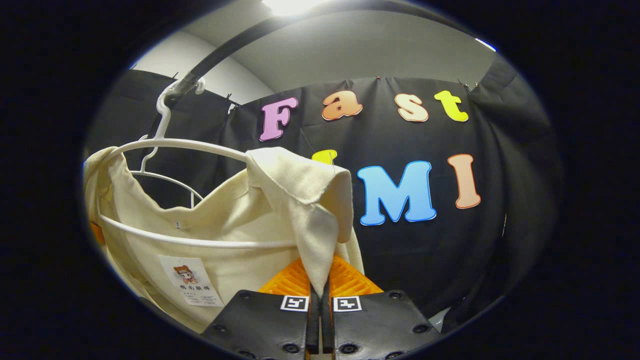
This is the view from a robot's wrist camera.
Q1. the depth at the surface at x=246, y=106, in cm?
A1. Looks like 101.5 cm.

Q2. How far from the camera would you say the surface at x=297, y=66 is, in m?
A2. 1.692 m, roughly.

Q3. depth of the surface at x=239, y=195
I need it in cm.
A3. The depth is 16.2 cm.

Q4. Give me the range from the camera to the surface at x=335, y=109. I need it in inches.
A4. Maybe 32.4 in.

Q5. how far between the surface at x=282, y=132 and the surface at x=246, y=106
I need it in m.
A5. The distance is about 0.505 m.

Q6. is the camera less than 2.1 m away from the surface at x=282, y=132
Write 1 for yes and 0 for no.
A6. 1

